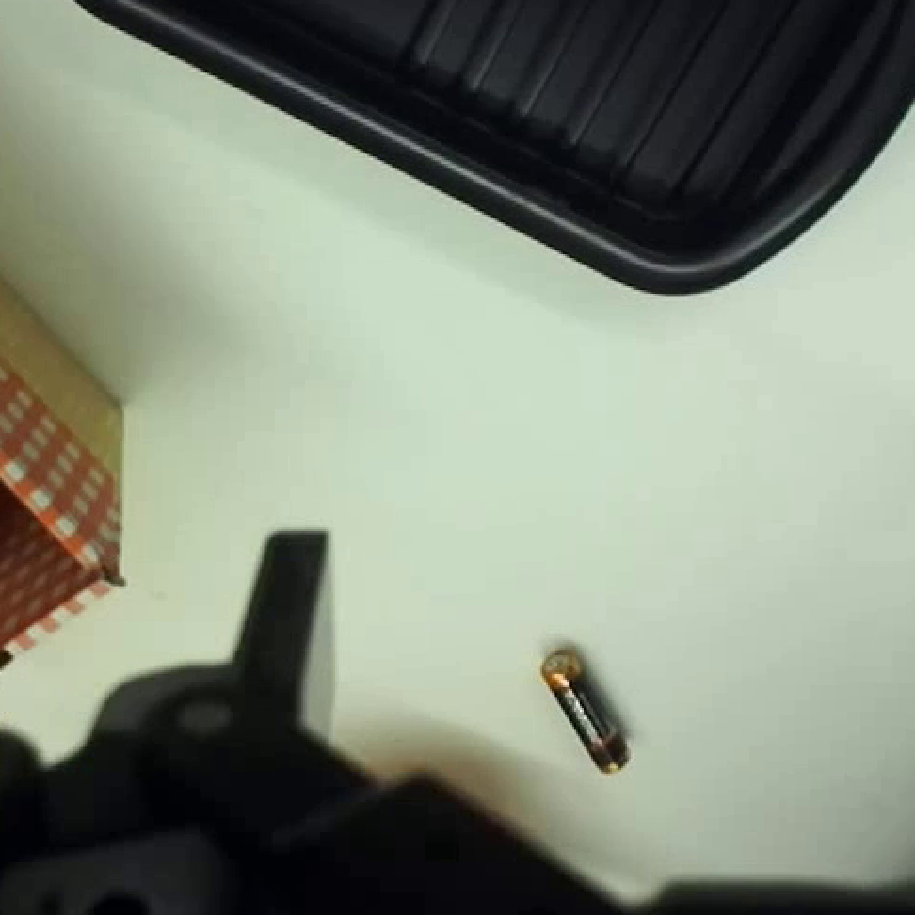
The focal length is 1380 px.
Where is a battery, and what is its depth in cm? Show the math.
Location: (563, 671)
Edge pixels: (553, 652), (619, 771)
Span in pixels = sqrt((619 - 553)^2 + (771 - 652)^2) = 136 px
Actual span: about 5.3 cm
Depth = focal length * actual span / span in pixels = 1380 * 5.3 / 136 = 53.8 cm
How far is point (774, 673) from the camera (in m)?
0.498
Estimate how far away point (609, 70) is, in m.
0.409
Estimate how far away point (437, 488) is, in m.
0.480
